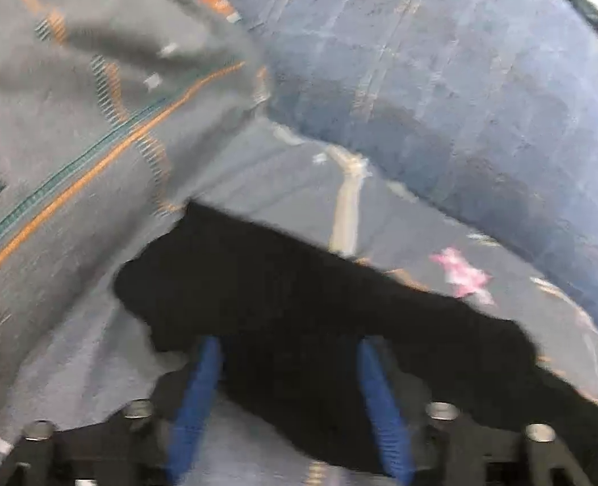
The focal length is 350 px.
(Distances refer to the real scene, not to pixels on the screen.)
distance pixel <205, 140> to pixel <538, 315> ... 436 millimetres
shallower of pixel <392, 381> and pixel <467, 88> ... pixel <392, 381>
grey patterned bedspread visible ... yes
